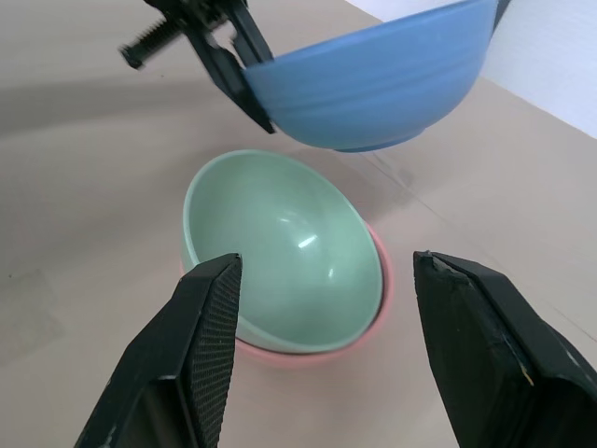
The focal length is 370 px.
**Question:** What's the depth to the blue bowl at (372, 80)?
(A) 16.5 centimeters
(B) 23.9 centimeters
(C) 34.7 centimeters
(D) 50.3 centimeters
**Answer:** A

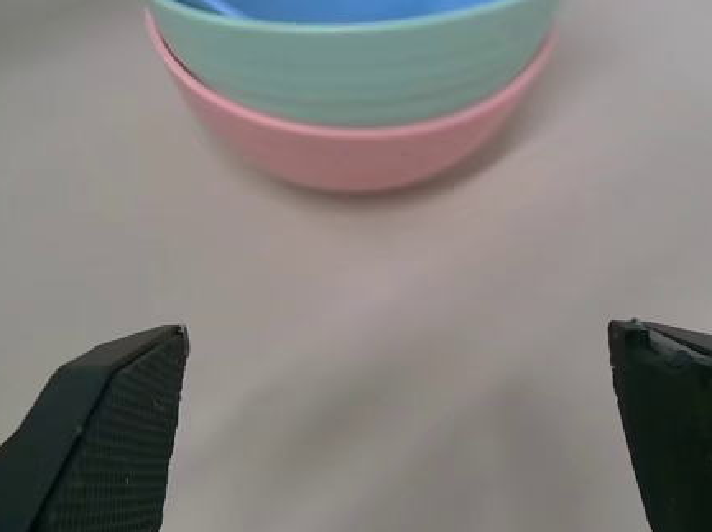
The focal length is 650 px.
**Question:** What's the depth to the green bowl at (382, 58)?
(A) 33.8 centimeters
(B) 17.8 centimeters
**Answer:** B

